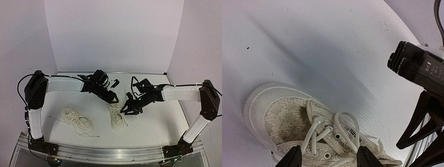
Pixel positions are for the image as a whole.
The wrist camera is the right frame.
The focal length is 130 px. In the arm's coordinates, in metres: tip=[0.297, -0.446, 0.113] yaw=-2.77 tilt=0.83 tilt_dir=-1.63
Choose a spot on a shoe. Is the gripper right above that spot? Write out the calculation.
Shoe: pixel (285, 115)
Where the gripper would land: (313, 143)
Gap right in the image: about -0.032 m
Gap up in the image: about 0.032 m
Image right, in the arm's axes = (cos(yaw), sin(yaw)) = (cos(-2.77), sin(-2.77)) = (-0.932, -0.363)
Image up, in the arm's axes = (-sin(yaw), cos(yaw)) = (0.363, -0.932)
Move = gap right * image right + gap up * image up = -0.032 * (-0.932, -0.363) + 0.032 * (0.363, -0.932) = (0.041, -0.018) m
Goal = tip + move = (0.297, -0.446) + (0.041, -0.018) = (0.338, -0.464) m
Length of the move = sqrt(0.041^2 + (-0.018)^2) = 0.045 m
Lined up (within 0.02 m)? 0.045 >= 0.02, so no
